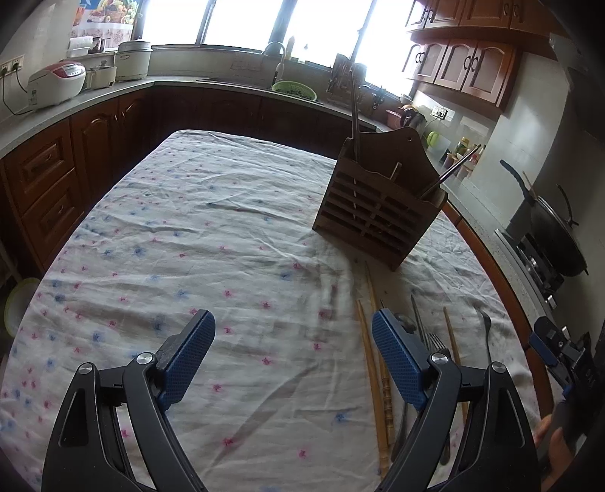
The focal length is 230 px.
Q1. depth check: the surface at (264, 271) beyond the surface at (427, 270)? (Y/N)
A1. N.

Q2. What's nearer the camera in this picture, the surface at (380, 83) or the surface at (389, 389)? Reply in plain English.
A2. That's the surface at (389, 389).

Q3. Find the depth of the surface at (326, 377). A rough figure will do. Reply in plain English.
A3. The surface at (326, 377) sits about 18 centimeters away.

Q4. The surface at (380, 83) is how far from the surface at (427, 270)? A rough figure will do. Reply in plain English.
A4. I get 203 centimeters.

